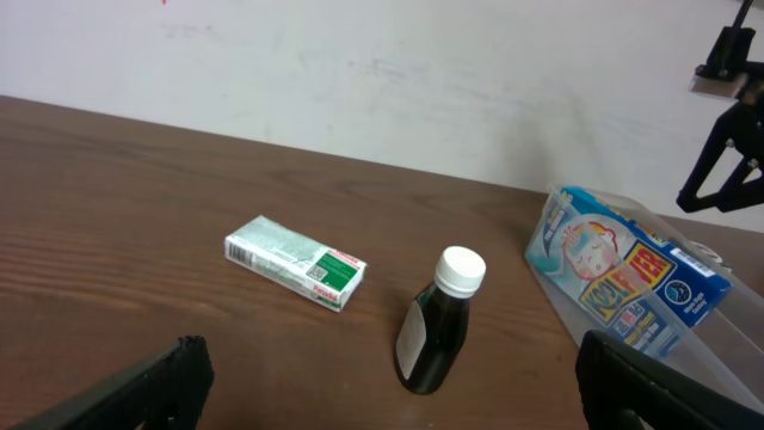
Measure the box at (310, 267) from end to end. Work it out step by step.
True size ≈ 12.1 cm
Edges: (237, 231), (354, 289)
Size in the image = √((354 − 237)² + (289 − 231)²) = 131 px
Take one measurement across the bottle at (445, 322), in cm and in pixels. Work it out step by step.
True size ≈ 4.2 cm
Edges: (409, 308), (466, 330)
Size in the image = √((466 − 409)² + (330 − 308)²) = 61 px
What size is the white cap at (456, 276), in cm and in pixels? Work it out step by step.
True size ≈ 3.4 cm
Edges: (448, 294), (471, 249)
Size in the image = √((471 − 448)² + (294 − 249)²) = 51 px
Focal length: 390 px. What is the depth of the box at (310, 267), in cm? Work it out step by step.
Depth = focal length × true size ÷ size in the image = 390 × 12.1 ÷ 131 = 36.0 cm
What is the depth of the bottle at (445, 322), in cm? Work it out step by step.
Depth = focal length × true size ÷ size in the image = 390 × 4.2 ÷ 61 = 26.9 cm
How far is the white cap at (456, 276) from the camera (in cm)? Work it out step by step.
Depth = focal length × true size ÷ size in the image = 390 × 3.4 ÷ 51 = 26.0 cm
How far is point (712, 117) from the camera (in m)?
0.639
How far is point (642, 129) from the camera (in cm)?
64.1
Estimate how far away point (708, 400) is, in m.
0.061
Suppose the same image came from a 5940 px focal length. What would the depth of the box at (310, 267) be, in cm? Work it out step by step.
Depth = focal length × true size ÷ size in the image = 5940 × 12.1 ÷ 131 = 548.7 cm
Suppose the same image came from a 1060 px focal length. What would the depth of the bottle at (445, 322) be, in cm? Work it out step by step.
Depth = focal length × true size ÷ size in the image = 1060 × 4.2 ÷ 61 = 73.0 cm
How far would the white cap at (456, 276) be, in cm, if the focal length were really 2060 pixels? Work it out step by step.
Depth = focal length × true size ÷ size in the image = 2060 × 3.4 ÷ 51 = 137.3 cm
